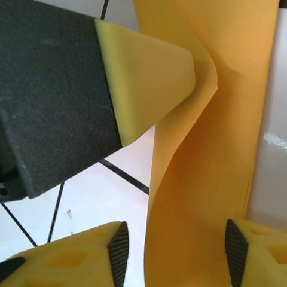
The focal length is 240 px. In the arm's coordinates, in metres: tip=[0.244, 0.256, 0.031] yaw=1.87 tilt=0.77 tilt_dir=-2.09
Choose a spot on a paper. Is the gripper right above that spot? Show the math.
Paper: pixel (220, 119)
Where the gripper would land: (200, 222)
Error right in the image: about 0.011 m
Error up in the image: about 0.046 m
Image right, in the arm's axes = (cos(yaw), sin(yaw)) = (cos(1.87), sin(1.87)) = (-0.295, 0.956)
Image up, in the arm's axes = (-sin(yaw), cos(yaw)) = (-0.956, -0.295)
Move = error right * image right + error up * image up = 0.011 * (-0.295, 0.956) + 0.046 * (-0.956, -0.295) = (-0.047, -0.003) m
Goal = tip + move = (0.244, 0.256) + (-0.047, -0.003) = (0.197, 0.253) m
Distance to move = sqrt((-0.047)^2 + (-0.003)^2) = 0.047 m
Lined up (within 0.02 m)? 0.047 >= 0.02, so no
